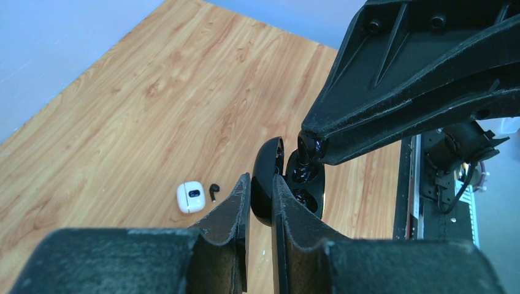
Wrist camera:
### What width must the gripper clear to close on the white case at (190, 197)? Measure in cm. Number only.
4

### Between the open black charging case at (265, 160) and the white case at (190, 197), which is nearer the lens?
open black charging case

